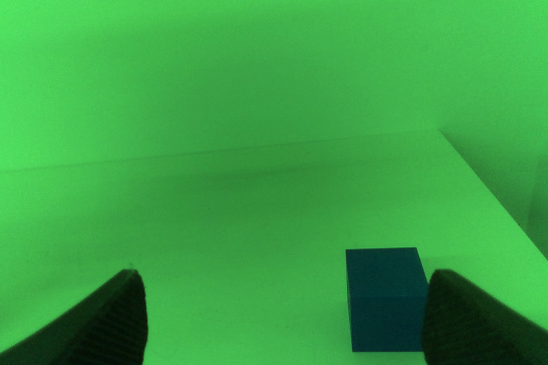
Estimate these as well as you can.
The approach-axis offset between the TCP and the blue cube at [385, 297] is 14.5 centimeters.
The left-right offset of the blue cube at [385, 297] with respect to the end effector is 7.0 centimeters to the right.
